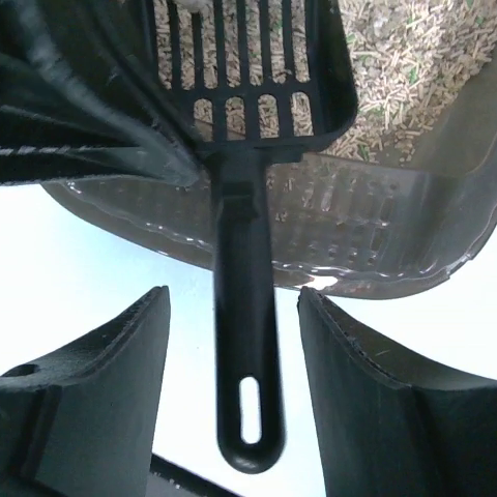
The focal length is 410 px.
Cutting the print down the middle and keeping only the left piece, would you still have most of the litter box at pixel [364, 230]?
no
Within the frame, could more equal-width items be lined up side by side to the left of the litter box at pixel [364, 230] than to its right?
yes
